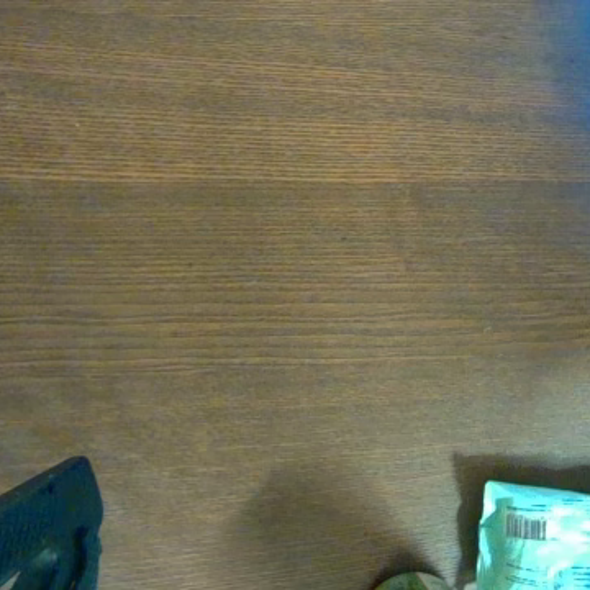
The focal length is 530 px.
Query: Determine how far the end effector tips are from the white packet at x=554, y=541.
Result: Approx. 0.261 m.
